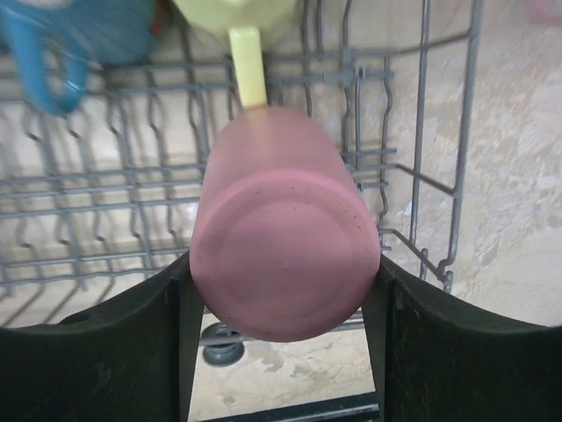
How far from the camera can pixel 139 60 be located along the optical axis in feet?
0.774

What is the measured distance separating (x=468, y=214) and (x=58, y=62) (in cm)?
34.7

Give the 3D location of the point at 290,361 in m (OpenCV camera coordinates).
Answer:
(0.003, 0.148, 0.349)

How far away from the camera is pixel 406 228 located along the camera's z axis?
0.306 metres

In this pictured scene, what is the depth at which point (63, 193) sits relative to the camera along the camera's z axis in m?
0.270

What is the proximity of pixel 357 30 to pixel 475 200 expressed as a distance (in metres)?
0.175

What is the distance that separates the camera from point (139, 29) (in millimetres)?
194

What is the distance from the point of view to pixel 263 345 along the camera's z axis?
34.0cm

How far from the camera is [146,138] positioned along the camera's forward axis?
0.263 metres

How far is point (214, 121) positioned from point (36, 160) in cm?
14.0

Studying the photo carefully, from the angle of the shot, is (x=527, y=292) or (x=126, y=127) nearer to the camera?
(x=126, y=127)

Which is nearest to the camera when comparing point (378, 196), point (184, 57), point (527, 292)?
point (184, 57)

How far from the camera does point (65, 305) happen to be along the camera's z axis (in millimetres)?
308

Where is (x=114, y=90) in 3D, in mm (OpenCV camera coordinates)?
(-125, -91, 248)

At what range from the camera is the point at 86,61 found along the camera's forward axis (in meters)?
0.210

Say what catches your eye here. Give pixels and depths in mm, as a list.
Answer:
- yellow-green mug (248, 66): 181 mm
- salmon tumbler (285, 247): 107 mm

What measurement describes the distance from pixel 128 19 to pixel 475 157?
27.2cm

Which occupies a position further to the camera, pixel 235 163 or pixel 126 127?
pixel 126 127
